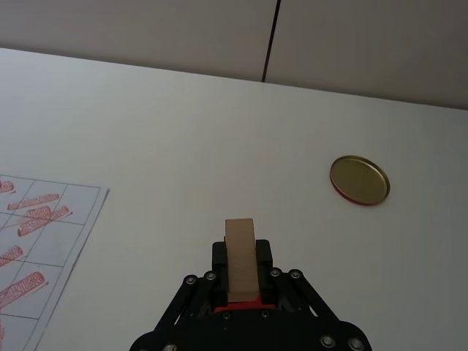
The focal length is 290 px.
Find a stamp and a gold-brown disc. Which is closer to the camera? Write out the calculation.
Stamp: at (240, 259), depth ≈ 15.8 cm
Gold-brown disc: at (358, 180), depth ≈ 29.7 cm
Compare the depths: 15.8 < 29.7
Answer: stamp
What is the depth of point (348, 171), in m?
0.30
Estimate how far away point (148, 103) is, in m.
0.34
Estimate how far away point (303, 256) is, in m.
0.25
